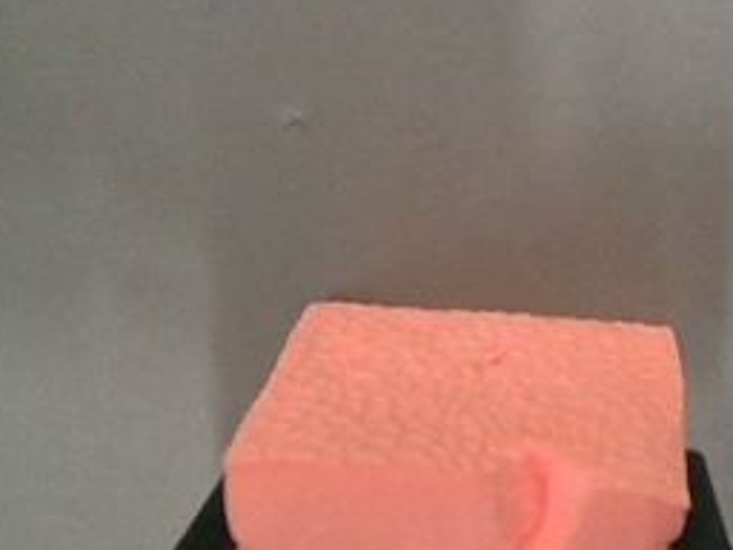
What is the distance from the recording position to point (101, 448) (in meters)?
0.200

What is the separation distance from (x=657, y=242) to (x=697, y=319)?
0.047 feet

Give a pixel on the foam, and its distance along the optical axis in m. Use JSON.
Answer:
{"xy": [462, 542], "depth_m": 0.128}

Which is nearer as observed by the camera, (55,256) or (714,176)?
(714,176)

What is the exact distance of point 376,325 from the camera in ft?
0.521

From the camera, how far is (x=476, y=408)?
13.7cm

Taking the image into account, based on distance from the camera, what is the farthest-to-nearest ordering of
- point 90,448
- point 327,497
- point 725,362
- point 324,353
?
1. point 90,448
2. point 725,362
3. point 324,353
4. point 327,497

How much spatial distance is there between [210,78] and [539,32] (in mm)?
53

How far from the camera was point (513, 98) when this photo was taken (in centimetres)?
17.2

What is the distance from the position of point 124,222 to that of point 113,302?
14 millimetres

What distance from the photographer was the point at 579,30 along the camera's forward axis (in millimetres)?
167

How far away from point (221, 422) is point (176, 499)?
1.6 centimetres

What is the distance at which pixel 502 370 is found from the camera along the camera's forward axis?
0.481 ft

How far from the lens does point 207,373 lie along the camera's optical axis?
19.3cm

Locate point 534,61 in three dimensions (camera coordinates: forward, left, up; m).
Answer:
(0.170, -0.026, 0.033)

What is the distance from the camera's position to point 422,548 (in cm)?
12.9

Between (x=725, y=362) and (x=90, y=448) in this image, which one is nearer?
(x=725, y=362)

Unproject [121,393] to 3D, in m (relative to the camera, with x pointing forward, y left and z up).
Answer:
(0.197, 0.040, -0.019)
